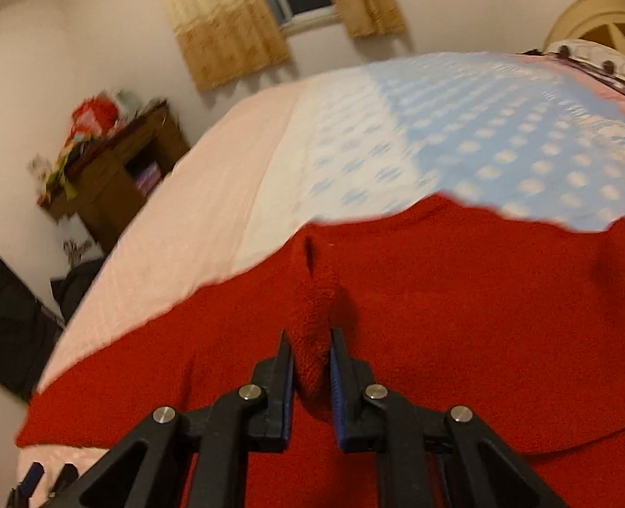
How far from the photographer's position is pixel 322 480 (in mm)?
123

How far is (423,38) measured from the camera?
1.454 metres

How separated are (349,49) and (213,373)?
2.115 metres

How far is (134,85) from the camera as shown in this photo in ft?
5.525

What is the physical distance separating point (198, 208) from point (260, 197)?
0.118 m

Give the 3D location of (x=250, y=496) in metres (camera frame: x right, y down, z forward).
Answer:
(-0.039, 0.150, 0.122)

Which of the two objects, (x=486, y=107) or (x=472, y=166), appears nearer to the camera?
(x=472, y=166)

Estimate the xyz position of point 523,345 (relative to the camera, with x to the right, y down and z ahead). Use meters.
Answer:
(0.136, 0.057, 0.136)

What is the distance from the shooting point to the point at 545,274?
158 mm

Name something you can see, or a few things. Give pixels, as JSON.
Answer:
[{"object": "headboard", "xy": [602, 15]}]

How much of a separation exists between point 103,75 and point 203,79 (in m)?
1.051

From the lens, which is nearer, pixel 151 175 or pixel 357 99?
pixel 357 99

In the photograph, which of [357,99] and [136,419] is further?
[357,99]

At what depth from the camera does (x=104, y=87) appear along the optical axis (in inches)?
64.29

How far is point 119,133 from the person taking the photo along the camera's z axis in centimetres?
134.5

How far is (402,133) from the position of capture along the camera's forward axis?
39.9cm

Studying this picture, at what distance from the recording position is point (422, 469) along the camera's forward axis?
0.148 feet

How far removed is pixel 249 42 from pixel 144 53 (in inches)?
36.05
